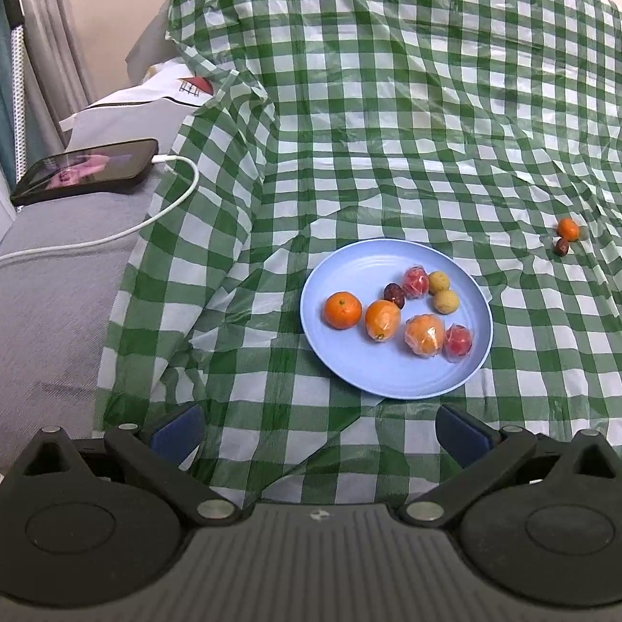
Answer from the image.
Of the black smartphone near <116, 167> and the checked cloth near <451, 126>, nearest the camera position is the black smartphone.
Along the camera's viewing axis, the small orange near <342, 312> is 34.4 cm out.
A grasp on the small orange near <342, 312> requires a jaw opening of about 3.7 cm.
